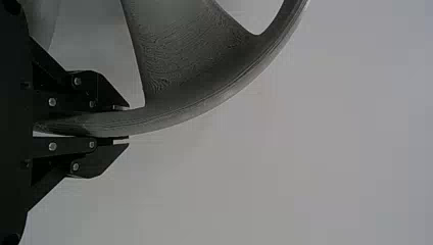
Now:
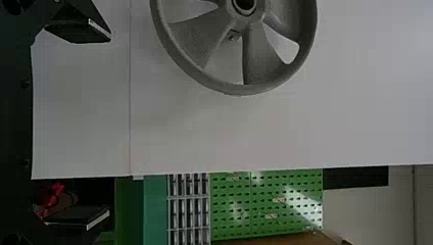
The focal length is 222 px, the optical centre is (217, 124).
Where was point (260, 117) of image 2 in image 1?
[191, 170]
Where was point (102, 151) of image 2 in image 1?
out of view
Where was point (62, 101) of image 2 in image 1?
out of view
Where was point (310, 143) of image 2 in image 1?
[291, 228]
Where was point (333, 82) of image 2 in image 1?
[351, 111]
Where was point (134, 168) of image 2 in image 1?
out of view
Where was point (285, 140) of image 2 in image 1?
[238, 218]
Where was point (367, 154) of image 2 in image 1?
out of view
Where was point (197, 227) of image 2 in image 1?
out of view
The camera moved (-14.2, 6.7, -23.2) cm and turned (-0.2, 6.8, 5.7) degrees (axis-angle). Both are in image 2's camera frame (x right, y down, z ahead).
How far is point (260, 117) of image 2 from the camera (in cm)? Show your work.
Match in image 1: (191, 170)
Lens distortion: small
Without the rotation = (191, 170) rotated by (0.2, -6.8, -5.7) degrees = (169, 174)
Disparity in x = 169 − 260 = -91 px
Pixels from centre = 169 − 217 = -48 px
Depth = (focal length × move right − pixels from centre × move ahead) ÷ disparity = (222 × (-14.2) − (-48) × (-23.2)) ÷ (-91) = (-3152.4 − 1113.6) ÷ (-91) = -4266 ÷ (-91) = 46.9 cm
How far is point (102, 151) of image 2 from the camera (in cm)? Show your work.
Match in image 1: out of view, so can't triangulate
Depth by eye ≈ 41.5 cm
